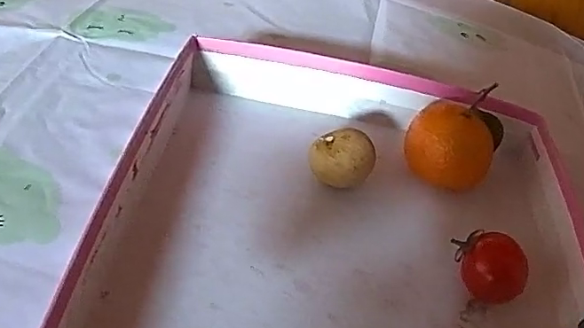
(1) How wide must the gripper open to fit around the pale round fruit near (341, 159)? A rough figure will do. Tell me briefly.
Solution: For the pale round fruit near (341, 159), the width is 3 cm.
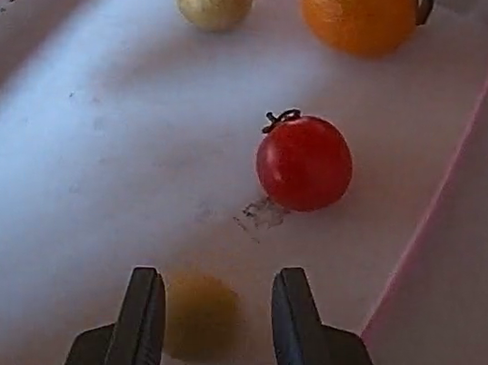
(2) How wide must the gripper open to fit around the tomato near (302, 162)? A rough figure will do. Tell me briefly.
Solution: For the tomato near (302, 162), the width is 3 cm.
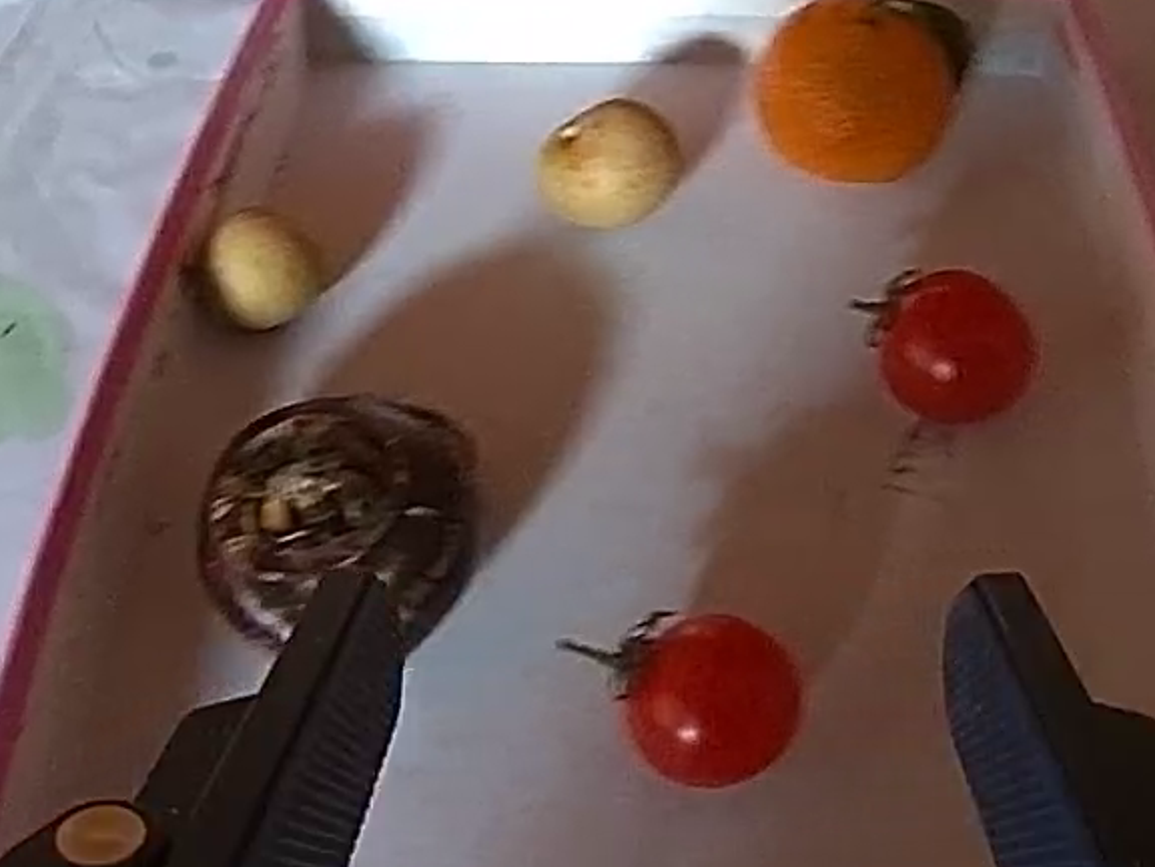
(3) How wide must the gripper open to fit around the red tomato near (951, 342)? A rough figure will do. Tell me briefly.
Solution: For the red tomato near (951, 342), the width is 3 cm.
